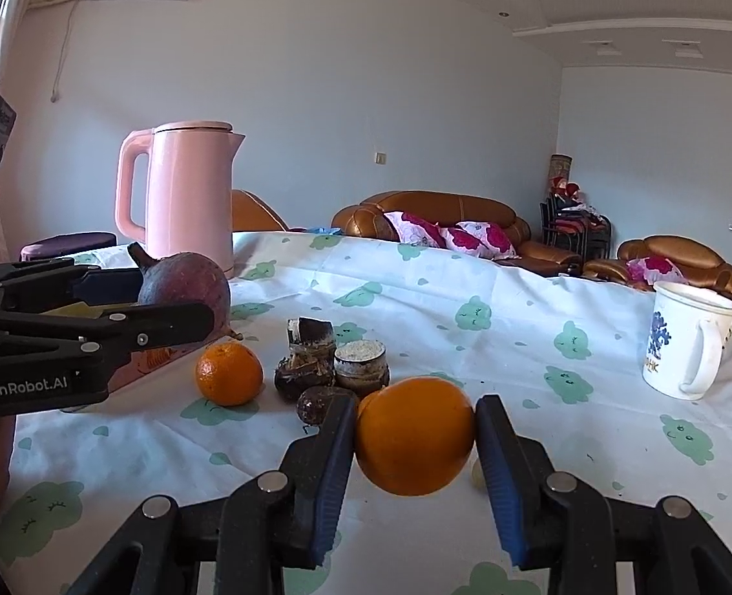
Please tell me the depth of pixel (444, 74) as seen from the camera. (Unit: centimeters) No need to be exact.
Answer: 317 centimeters
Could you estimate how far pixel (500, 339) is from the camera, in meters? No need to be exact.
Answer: 0.40 meters
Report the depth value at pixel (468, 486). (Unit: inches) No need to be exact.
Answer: 8 inches
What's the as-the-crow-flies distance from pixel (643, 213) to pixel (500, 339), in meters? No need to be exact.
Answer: 4.22 meters
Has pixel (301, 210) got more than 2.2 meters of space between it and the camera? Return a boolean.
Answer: True
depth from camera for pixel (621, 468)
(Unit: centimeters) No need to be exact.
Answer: 19 centimeters
